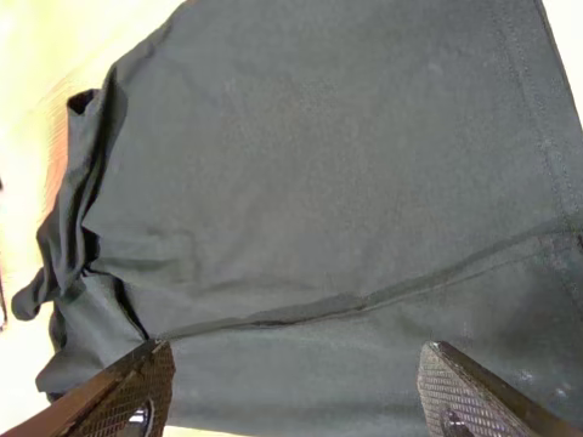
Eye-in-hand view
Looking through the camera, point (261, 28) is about 0.290 m away.
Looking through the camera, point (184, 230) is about 0.362 m away.
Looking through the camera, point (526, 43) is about 0.192 m away.
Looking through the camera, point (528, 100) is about 0.193 m away.
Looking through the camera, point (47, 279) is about 0.516 m away.
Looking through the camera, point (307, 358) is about 0.289 m away.
